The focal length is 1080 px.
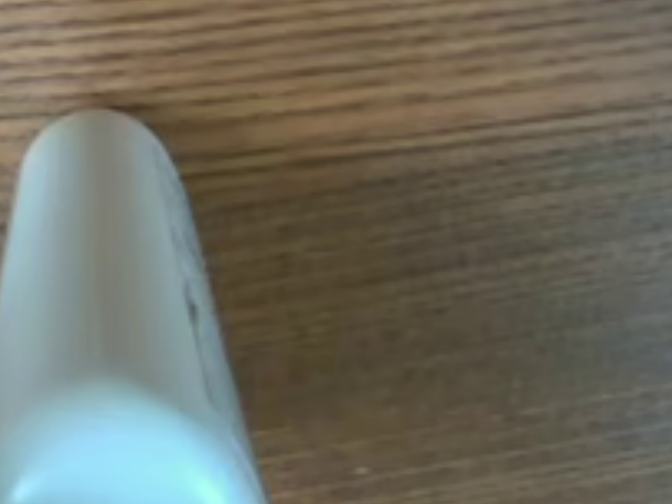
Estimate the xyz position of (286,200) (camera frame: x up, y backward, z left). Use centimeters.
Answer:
(0.9, -18.1, 0.9)

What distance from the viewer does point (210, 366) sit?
0.099 metres

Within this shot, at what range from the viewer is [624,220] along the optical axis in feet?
0.637

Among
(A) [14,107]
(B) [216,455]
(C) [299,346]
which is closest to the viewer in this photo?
(B) [216,455]

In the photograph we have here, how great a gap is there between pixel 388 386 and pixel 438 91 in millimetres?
55

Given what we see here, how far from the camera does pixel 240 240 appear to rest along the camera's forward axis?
0.182 meters

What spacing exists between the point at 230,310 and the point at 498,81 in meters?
0.059

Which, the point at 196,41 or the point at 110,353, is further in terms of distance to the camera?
the point at 196,41

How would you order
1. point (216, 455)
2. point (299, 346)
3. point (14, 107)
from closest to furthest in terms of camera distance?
point (216, 455) < point (14, 107) < point (299, 346)

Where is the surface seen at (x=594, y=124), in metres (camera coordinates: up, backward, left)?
(0.021, -0.186, -0.042)

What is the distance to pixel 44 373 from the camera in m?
0.087

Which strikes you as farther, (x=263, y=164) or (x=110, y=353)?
(x=263, y=164)

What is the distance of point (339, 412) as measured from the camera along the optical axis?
199 millimetres

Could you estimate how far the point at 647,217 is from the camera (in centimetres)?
19.5

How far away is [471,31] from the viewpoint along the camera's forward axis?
0.576 ft

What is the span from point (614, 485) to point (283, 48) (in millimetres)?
109

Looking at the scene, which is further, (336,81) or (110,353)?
(336,81)

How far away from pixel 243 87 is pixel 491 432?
0.082 meters

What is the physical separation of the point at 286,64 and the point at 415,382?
0.064 metres

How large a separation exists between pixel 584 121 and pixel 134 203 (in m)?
0.088

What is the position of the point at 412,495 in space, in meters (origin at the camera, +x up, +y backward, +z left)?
(-0.047, -0.210, -0.014)

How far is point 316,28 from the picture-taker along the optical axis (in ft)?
0.559

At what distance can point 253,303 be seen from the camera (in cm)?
18.7
